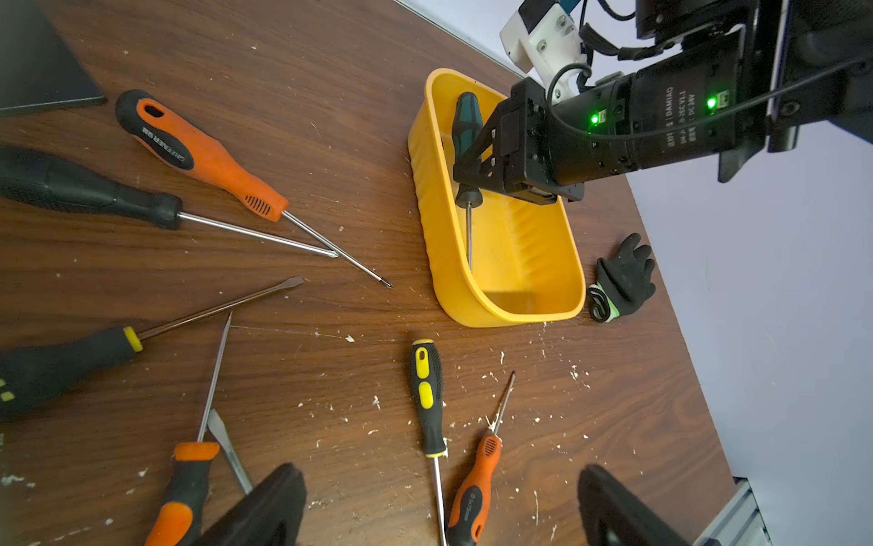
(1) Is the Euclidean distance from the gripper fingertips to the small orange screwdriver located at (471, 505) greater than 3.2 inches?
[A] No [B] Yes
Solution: B
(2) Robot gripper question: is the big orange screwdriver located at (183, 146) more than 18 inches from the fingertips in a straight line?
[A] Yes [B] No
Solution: B
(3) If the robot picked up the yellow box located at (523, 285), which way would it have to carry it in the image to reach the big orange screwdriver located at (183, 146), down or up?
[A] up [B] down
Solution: A
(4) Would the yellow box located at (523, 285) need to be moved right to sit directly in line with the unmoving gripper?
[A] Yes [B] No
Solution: B
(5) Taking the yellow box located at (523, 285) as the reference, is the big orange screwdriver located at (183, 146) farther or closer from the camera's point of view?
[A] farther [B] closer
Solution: B
